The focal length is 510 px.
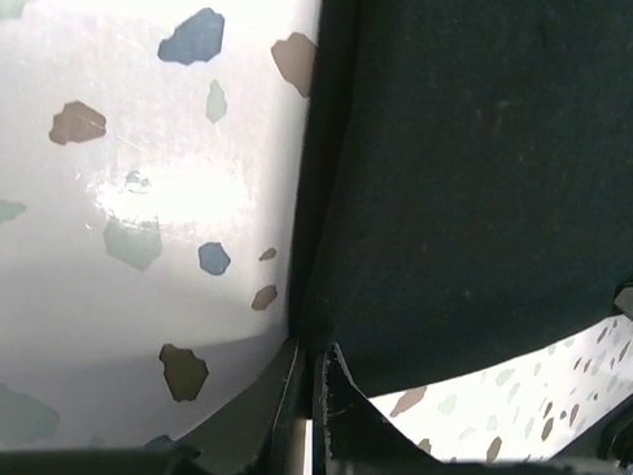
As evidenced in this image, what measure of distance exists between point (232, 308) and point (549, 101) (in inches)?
5.48

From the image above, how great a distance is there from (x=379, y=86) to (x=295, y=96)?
2.5cm

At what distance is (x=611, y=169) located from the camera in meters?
0.237

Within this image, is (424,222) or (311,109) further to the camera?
(424,222)

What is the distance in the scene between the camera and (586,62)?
0.193 m

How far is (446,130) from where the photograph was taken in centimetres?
15.6

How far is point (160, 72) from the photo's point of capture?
104 millimetres

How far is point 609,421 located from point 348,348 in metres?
0.369

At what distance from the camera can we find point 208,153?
0.116 m

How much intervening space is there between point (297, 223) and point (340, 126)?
28 mm

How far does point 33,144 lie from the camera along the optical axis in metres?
0.094

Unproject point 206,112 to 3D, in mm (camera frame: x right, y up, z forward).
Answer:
(-24, 27, 113)

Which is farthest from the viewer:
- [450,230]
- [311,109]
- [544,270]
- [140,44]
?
[544,270]

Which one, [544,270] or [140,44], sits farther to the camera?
[544,270]

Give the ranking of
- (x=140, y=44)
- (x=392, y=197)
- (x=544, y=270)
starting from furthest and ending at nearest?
1. (x=544, y=270)
2. (x=392, y=197)
3. (x=140, y=44)

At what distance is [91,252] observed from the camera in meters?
0.106

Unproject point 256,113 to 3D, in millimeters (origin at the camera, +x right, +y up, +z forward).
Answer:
(-14, 29, 120)

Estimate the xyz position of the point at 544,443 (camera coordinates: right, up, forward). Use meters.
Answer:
(0.152, -0.137, 0.322)

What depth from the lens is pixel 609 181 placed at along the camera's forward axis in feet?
0.783

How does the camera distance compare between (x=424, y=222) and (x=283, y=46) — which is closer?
(x=283, y=46)

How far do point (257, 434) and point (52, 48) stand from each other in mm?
75

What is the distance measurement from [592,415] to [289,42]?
0.384m

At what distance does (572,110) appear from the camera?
0.198m
